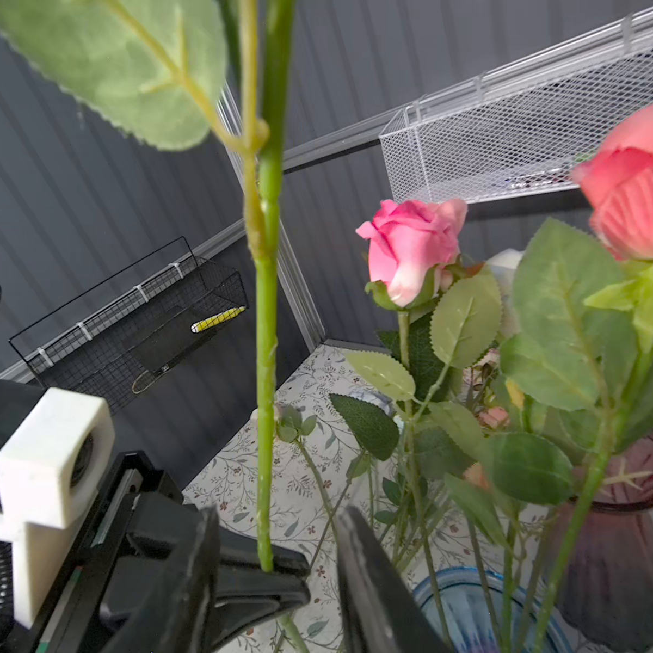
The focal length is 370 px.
sideways move needed to align with the stem at pixel [495, 627] in m? Reply in plain English.
Answer: 0.149 meters right, approximately.
distance from fingertips to the pink vase in m? Reply in plain English.
Answer: Close to 0.420 meters.
Need to know: does aligning with the pink bloom at pixel [412, 232] require a leftward move of the jaws? True or false?
Answer: False.
From this vantage point, how far off is the pink bloom at pixel [412, 232] in m? Reply in plain English.
Answer: The pink bloom at pixel [412, 232] sits about 0.196 meters away.
Which direction, up or down in its own view, must the hand go to point right at the pink bloom at pixel [412, 232]? Reply in plain English.
Answer: Head up to aim at the pink bloom at pixel [412, 232].
Along the hand's up/down axis, how far is the stem at pixel [495, 627] from the gripper's pointing line in m? Reply in plain English.
Answer: The stem at pixel [495, 627] is 0.199 meters down.
Is the stem at pixel [495, 627] still farther away than 0.04 meters along the line the tool tip is pointing? True or false?
Answer: True.
